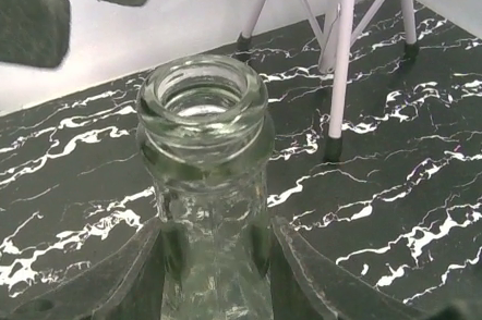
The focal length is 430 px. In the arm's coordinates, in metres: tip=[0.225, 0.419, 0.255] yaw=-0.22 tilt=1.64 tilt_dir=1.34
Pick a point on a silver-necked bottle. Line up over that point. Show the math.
Silver-necked bottle: at (206, 128)
Where the gripper would land: (218, 228)
Error right in the picture ≈ 0.002 m
Error up in the picture ≈ -0.014 m, ignoring height (the point only appears above the landing spot because of the viewpoint)
Picture right, in the arm's axes = (cos(yaw), sin(yaw)) = (cos(-0.22), sin(-0.22)) = (0.976, -0.218)
Picture up, in the arm's axes = (-sin(yaw), cos(yaw)) = (0.218, 0.976)
Move = error right · picture right + error up · picture up = 0.002 · (0.976, -0.218) + (-0.014) · (0.218, 0.976) = (-0.001, -0.014) m
Target = tip + move = (0.225, 0.419) + (-0.001, -0.014) = (0.224, 0.405) m
Distance to move = √((-0.001)² + (-0.014)²) = 0.014 m
Lined up to begin with (within 0.02 m)? 0.014 < 0.02, so yes
